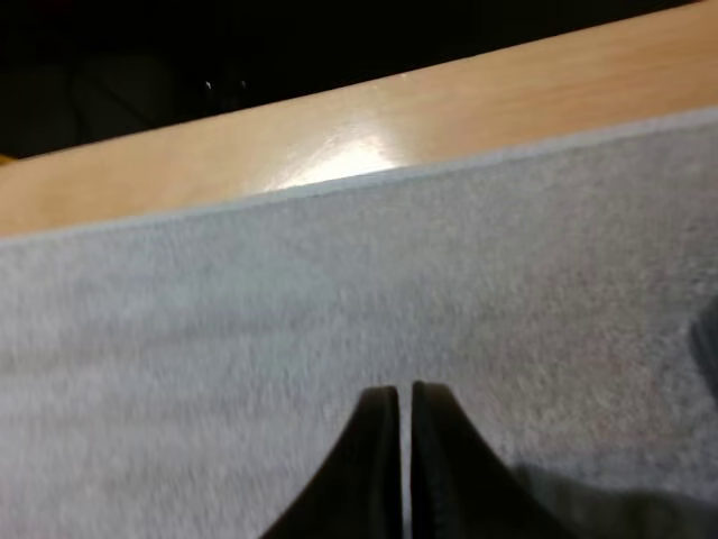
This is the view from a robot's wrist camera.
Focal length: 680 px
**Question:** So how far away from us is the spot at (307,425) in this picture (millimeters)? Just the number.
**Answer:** 272

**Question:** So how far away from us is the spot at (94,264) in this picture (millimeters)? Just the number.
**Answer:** 351

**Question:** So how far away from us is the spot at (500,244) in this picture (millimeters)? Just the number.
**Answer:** 267

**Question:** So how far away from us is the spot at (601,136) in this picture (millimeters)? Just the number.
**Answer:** 266

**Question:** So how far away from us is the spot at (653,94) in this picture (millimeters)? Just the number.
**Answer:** 263

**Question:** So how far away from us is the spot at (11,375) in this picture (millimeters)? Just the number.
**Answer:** 344

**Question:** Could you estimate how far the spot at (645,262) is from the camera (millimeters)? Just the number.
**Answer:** 243

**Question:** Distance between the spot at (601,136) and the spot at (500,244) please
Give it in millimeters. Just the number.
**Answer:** 57

